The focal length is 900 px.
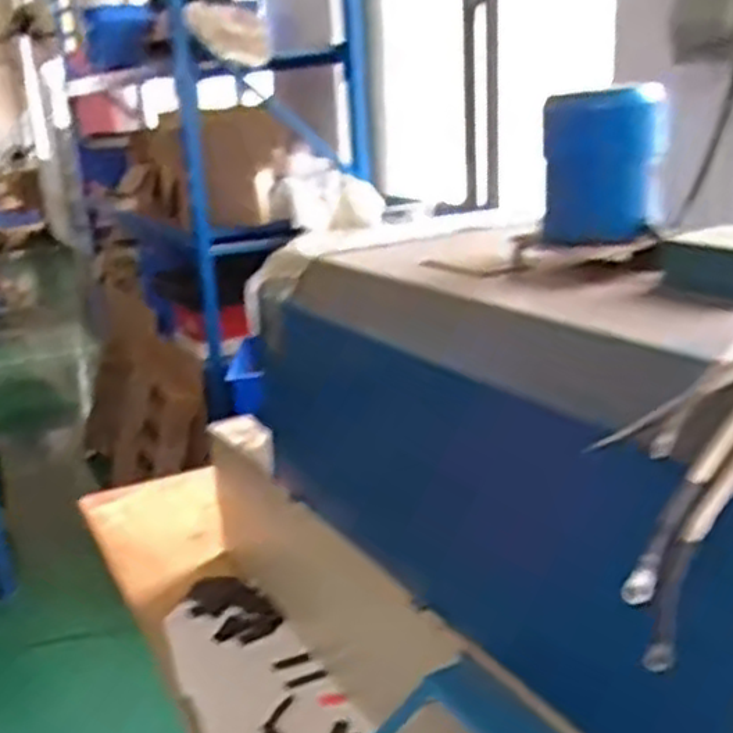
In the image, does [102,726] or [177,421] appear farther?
[177,421]

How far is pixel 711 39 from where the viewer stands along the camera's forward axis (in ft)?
5.265

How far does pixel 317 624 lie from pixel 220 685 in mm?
304

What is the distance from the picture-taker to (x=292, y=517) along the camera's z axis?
1.444 metres

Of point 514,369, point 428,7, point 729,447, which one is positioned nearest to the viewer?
point 729,447

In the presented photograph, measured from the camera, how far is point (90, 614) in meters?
2.367

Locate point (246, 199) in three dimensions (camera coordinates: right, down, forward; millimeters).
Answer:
(-368, -508, 2759)

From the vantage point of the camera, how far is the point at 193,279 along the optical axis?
2.903 m

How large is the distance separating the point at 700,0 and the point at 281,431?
1.040m

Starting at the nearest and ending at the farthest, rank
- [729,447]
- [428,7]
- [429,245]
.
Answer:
[729,447]
[429,245]
[428,7]

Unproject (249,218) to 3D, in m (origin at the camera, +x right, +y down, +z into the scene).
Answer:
(-0.366, -0.457, 2.806)

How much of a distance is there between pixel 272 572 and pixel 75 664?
1.190 meters

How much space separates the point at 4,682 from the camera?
227.7 cm

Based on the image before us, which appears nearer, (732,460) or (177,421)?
(732,460)

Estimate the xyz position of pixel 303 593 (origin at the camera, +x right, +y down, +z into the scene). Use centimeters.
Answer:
(-10.2, 36.6, 142.5)

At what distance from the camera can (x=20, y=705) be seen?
7.524 feet

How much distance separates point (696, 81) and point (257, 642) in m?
1.220

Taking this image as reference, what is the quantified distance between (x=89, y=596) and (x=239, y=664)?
136.9 centimetres

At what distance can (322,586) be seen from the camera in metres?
1.420

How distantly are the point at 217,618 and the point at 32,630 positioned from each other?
127.4 centimetres

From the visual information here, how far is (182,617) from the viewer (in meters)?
1.284

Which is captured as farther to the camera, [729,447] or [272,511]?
[272,511]

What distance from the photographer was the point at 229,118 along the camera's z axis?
2613 mm
